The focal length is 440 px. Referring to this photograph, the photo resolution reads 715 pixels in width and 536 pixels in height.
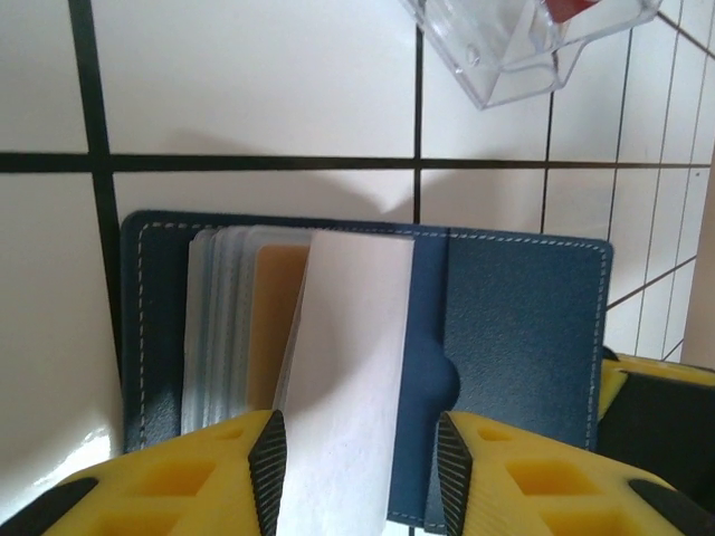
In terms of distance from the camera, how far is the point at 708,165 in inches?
18.48

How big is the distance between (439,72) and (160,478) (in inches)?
5.78

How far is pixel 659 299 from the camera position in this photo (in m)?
0.41

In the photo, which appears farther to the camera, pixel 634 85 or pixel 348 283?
pixel 634 85

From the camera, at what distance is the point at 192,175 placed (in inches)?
4.04

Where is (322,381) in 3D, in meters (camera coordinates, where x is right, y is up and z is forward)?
(-0.008, -0.026, 0.104)

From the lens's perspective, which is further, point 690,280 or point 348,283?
point 690,280

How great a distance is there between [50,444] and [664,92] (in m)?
0.41

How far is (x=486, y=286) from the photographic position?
0.14 m

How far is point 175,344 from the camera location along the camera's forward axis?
0.10m

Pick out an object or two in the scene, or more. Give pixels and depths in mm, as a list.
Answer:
- holder (514, 335): 140 mm
- white sheet (352, 335): 109 mm
- tan card (274, 324): 99 mm

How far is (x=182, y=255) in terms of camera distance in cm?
10.3

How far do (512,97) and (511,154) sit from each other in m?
0.02

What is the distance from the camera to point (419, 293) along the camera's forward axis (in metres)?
0.14

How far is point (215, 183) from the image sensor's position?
0.11 metres

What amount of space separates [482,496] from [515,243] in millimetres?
88

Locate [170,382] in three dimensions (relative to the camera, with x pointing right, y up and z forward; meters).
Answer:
(-0.044, -0.027, 0.105)

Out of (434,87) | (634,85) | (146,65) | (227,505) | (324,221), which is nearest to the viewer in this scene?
(227,505)
